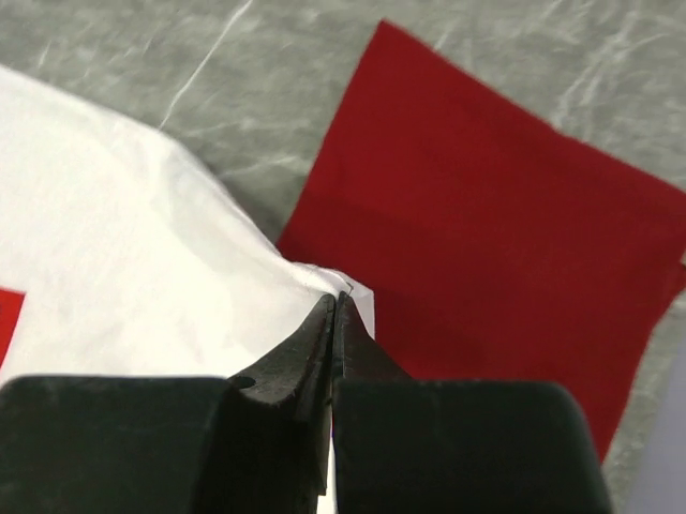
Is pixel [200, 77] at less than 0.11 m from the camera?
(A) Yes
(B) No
B
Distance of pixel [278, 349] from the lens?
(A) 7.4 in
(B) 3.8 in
B
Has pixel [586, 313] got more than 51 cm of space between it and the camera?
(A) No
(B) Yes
A
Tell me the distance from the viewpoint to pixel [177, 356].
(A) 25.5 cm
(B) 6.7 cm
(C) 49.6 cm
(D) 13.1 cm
A
